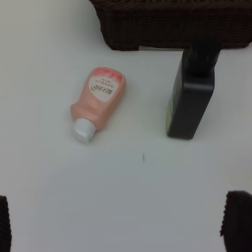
Measured side to side, is the pink tube near (98, 102) larger than 0.023 metres? Reply YES or NO.

YES

what depth is the deeper dark brown basket near (180, 27) at

Along the camera's viewing axis, the deeper dark brown basket near (180, 27) is 0.487 metres out.

Would you say the upright dark green pump bottle near (191, 100) or the pink tube near (98, 102) is farther from the camera?

Comparing how far the upright dark green pump bottle near (191, 100) and the pink tube near (98, 102) are from the camera, the farther is the pink tube.

